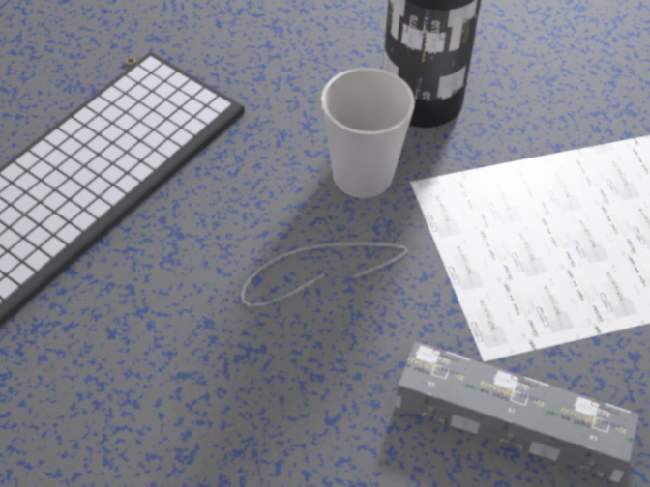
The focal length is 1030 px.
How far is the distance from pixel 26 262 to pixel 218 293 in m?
0.172

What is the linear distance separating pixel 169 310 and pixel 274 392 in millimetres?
125

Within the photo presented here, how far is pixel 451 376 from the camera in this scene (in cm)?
83.5

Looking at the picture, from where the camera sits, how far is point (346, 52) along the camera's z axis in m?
1.117

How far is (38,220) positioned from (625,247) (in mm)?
549

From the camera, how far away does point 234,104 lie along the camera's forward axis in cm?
104.7

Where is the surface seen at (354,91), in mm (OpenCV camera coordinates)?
(28, -144, 968)

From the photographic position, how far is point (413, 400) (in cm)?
84.0

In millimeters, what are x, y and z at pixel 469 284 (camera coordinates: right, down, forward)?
(132, 38, 935)

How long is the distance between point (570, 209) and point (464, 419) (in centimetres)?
26.7

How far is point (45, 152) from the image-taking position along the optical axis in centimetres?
100.1

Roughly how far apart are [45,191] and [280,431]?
32.9 cm

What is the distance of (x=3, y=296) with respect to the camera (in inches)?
35.44

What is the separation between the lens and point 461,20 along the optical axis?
0.945 meters

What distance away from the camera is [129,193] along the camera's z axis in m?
0.975

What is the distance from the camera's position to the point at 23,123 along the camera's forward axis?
3.432ft

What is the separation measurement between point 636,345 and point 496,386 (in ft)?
0.508

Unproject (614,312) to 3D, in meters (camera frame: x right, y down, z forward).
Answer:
(0.262, 0.062, 0.919)
